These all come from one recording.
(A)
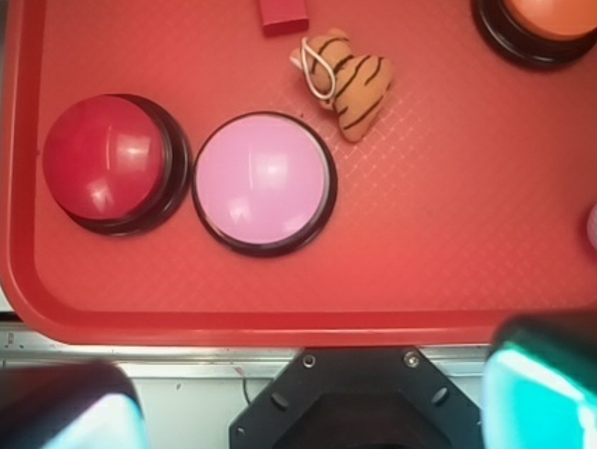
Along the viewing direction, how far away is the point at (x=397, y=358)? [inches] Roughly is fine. Depth: 11 inches.
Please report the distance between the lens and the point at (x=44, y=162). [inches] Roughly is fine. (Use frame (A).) Depth: 11 inches.
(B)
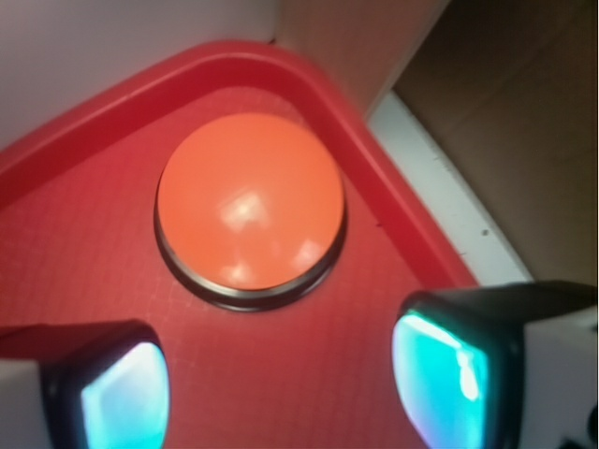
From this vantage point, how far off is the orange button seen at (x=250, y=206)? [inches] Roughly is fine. I'd say 4 inches.
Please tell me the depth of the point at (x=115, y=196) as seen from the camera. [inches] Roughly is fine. Looks like 6 inches.
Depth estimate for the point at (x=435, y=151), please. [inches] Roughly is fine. About 7 inches from the camera.
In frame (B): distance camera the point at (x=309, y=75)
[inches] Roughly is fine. It's 6 inches away.
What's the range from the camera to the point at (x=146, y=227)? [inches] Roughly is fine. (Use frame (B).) 6 inches, roughly.
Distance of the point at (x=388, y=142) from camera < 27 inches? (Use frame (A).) Yes
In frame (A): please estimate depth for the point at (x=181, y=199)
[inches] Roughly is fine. I'd say 11 inches.
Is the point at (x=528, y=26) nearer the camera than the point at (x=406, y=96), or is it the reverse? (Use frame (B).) The point at (x=528, y=26), I think.
